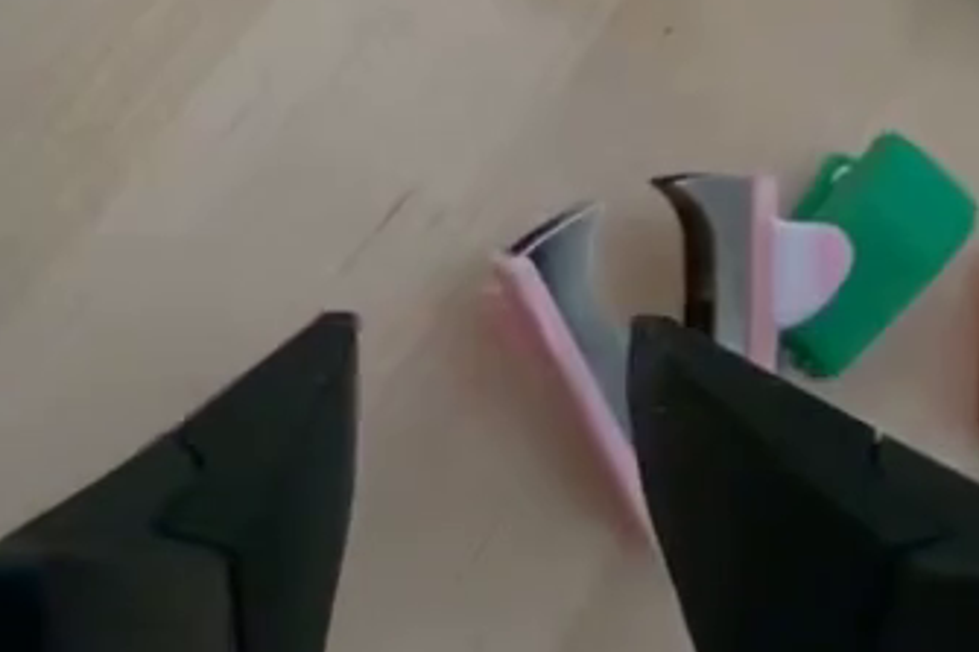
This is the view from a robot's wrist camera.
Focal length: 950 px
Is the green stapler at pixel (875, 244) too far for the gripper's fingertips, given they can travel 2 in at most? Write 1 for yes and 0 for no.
1
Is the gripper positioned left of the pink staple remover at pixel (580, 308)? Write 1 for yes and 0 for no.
1
